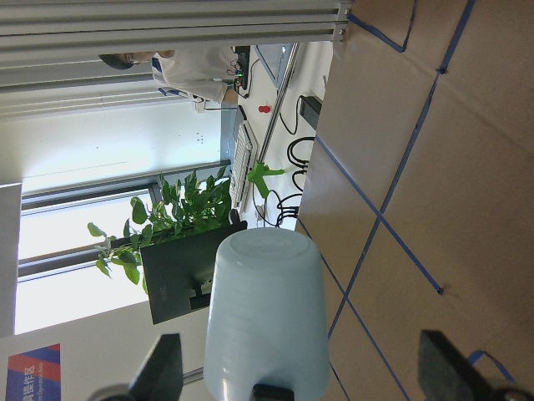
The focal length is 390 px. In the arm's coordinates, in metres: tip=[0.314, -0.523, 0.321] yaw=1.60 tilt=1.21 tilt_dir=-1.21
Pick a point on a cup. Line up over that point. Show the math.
Cup: pixel (267, 313)
Where the gripper would land: right of the picture
Error right in the picture ~ -0.046 m
Error up in the picture ~ -0.024 m
Picture right, in the arm's axes = (cos(yaw), sin(yaw)) = (cos(1.60), sin(1.60)) = (-0.029, 1.000)
Picture up, in the arm's axes = (-sin(yaw), cos(yaw)) = (-1.000, -0.029)
Move = error right * picture right + error up * picture up = -0.046 * (-0.029, 1.000) + (-0.024) * (-1.000, -0.029) = (0.025, -0.045) m
New position = tip + move = (0.314, -0.523) + (0.025, -0.045) = (0.339, -0.568) m
Length of the move = sqrt(0.025**2 + (-0.045)**2) = 0.051 m
Lined up to begin with (within 0.02 m)? 0.051 >= 0.02, so no
